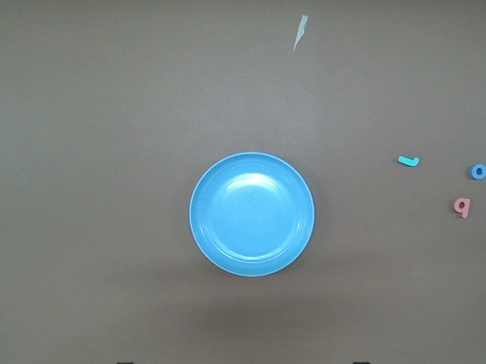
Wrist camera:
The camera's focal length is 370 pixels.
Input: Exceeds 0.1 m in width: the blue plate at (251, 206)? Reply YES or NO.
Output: YES.
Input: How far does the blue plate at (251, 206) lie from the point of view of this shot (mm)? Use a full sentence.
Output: Looking through the camera, the blue plate at (251, 206) is about 597 mm away.
